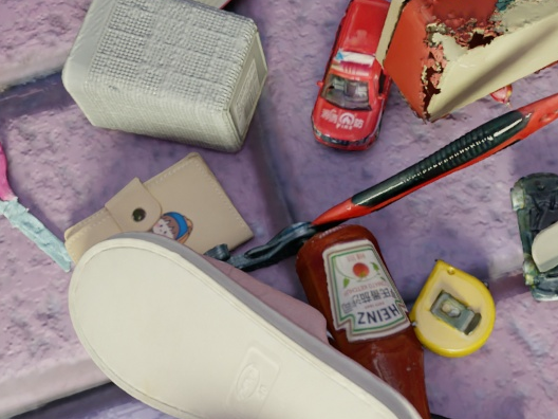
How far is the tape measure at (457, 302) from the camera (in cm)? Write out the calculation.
Opposite edges: (474, 277), (434, 353)
True size ≈ 5.8 cm
Size in the image = √((474 − 434)² + (353 − 277)²) = 86 px
Focal length ≈ 970 px
Depth = focal length × true size ÷ size in the image = 970 × 5.8 ÷ 86 = 65.4 cm
